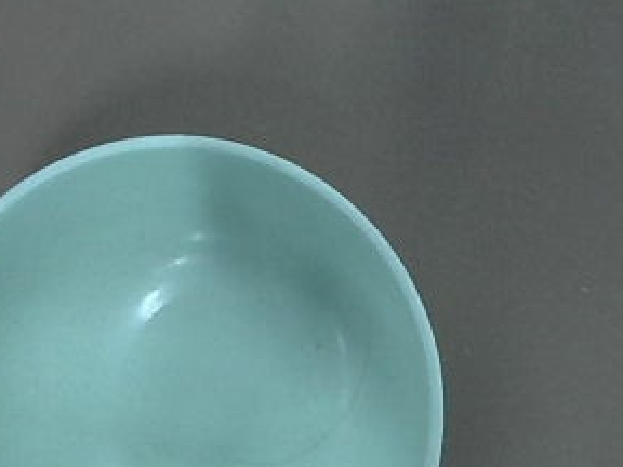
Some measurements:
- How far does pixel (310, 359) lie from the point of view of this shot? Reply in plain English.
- Measured from the camera, pixel (310, 359) is 30 cm away.
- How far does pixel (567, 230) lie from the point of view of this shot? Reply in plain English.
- Measured from the camera, pixel (567, 230) is 29 cm away.
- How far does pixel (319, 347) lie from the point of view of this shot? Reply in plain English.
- Measured from the camera, pixel (319, 347) is 30 cm away.
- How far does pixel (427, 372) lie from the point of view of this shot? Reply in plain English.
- Measured from the camera, pixel (427, 372) is 24 cm away.
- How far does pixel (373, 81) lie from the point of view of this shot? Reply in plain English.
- Measured from the camera, pixel (373, 81) is 30 cm away.
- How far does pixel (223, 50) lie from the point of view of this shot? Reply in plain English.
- Measured from the camera, pixel (223, 50) is 31 cm away.
